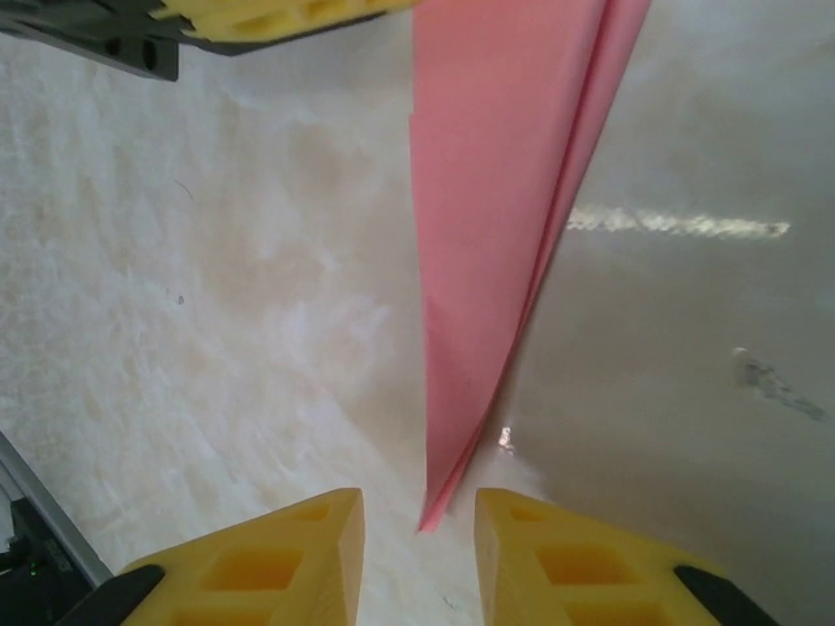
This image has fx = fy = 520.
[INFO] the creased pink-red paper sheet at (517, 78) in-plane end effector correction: Right 0.7 inches and up 2.8 inches.
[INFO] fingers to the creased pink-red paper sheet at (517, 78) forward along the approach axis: 1.2 inches.
